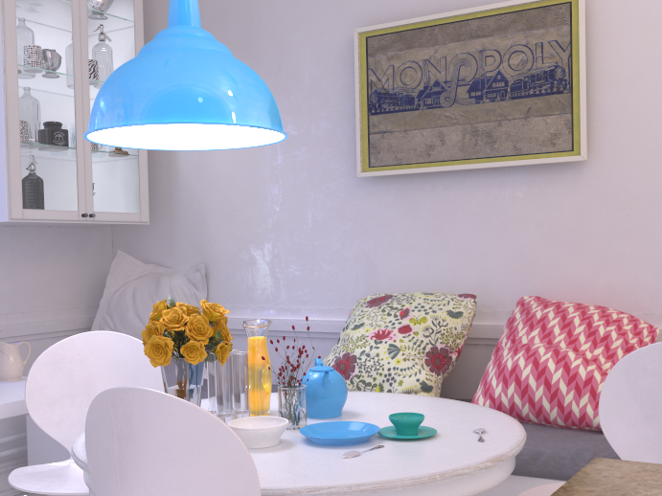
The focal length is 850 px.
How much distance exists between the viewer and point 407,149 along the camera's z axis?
352 centimetres

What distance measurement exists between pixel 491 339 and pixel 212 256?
4.86ft

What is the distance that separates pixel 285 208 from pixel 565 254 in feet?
4.30

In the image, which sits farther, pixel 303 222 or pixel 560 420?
pixel 303 222

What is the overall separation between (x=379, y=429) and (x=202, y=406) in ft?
2.31

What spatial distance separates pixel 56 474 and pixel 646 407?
5.58 ft

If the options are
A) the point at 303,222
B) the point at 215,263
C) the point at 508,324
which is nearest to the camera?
the point at 508,324

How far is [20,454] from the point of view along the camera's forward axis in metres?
3.97

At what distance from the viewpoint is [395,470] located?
1.73 m

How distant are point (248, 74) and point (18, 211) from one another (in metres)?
1.67

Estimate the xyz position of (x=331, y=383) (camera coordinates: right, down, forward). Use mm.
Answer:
(3, 367, 2287)

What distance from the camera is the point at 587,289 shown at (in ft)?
10.5

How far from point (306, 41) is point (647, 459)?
2.42 m

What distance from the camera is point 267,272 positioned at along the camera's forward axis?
3.98 meters

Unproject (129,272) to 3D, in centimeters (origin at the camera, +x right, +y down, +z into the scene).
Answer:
(-101, 12, 429)

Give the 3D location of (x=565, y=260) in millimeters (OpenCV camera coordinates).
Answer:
(896, 50, 3237)

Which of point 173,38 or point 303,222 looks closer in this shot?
point 173,38

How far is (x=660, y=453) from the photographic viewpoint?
2128 millimetres

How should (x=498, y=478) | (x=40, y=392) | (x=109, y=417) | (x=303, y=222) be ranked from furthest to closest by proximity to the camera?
(x=303, y=222) → (x=40, y=392) → (x=498, y=478) → (x=109, y=417)

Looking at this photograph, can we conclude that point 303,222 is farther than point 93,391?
Yes

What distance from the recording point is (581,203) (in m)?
3.21

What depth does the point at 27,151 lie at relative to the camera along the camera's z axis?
11.8 ft

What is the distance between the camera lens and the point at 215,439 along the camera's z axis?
4.94 ft
